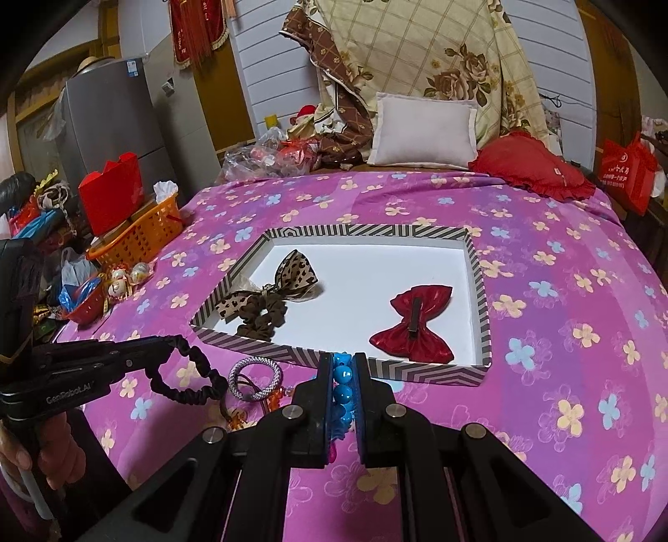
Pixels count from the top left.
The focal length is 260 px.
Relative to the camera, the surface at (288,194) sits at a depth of 653 millimeters.
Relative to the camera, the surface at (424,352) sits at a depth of 222 millimeters.
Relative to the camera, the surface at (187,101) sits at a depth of 1084 millimeters.
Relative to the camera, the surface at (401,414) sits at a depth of 71 millimeters.
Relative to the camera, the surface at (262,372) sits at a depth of 255 millimeters.
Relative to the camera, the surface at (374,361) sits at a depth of 205 millimeters.
